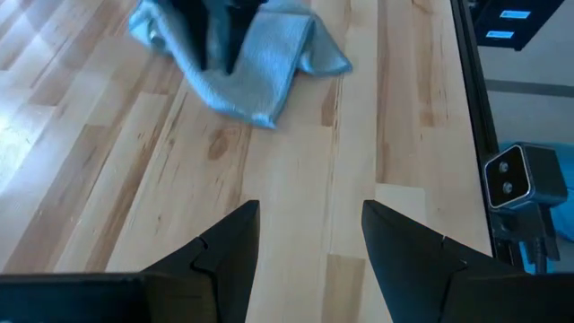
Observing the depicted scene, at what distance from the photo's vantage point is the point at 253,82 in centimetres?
29.3

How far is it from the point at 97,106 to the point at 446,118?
379 millimetres

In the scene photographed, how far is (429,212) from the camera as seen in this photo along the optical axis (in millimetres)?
256

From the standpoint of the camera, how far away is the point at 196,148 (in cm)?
29.3

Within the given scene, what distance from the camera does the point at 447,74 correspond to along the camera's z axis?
0.33m

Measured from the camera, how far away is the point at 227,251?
6.6 cm

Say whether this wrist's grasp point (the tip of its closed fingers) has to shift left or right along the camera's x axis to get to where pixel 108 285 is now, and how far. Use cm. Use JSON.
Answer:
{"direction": "left", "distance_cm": 3.2}

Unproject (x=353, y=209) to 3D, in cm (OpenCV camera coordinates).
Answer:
(5.8, 4.0, 26.0)

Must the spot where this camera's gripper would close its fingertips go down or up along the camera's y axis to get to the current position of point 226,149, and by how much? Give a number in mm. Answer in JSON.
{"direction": "up", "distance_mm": 34}

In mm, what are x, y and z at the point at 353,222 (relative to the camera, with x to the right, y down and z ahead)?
(57, 51, 254)

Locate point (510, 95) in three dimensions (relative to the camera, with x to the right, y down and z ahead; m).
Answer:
(1.059, -0.328, 1.373)

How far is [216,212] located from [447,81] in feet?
0.94

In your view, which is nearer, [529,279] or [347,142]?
[529,279]

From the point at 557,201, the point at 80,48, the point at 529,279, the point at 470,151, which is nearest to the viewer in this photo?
the point at 529,279

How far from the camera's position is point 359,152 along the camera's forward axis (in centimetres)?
28.6

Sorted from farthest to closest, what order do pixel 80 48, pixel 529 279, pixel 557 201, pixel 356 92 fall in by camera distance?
1. pixel 80 48
2. pixel 356 92
3. pixel 557 201
4. pixel 529 279

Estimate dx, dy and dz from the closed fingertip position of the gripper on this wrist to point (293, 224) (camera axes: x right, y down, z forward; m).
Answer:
(-0.006, 0.034, 0.145)

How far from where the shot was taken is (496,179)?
24.4cm

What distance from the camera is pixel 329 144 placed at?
0.954ft

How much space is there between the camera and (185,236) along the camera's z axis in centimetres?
25.2

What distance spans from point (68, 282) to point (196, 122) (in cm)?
28.9

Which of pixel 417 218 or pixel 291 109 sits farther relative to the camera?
pixel 291 109

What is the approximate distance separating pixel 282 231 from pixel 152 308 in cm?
22.0

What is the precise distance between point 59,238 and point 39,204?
0.04 meters

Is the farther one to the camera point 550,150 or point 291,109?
point 291,109

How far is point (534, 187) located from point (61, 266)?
1.241 ft

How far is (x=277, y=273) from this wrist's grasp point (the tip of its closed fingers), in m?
0.15
